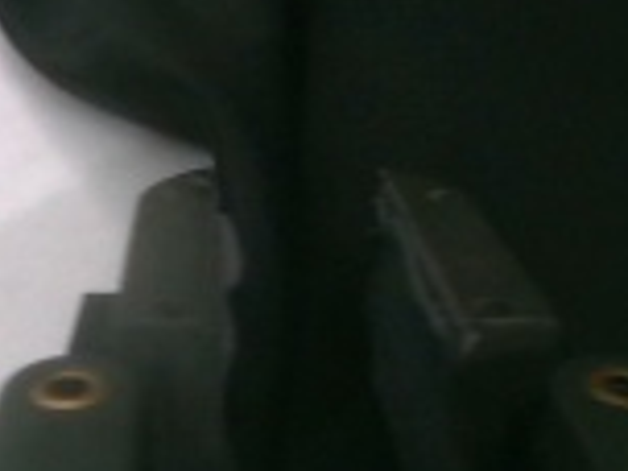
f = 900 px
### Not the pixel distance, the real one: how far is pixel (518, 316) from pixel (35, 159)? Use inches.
2.6 inches

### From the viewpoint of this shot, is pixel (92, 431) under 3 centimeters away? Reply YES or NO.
NO

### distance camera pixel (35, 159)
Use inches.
4.5 inches

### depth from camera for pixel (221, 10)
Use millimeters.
104 millimeters

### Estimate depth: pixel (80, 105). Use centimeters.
10.1 centimeters

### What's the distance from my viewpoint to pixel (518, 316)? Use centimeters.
7.6 centimeters

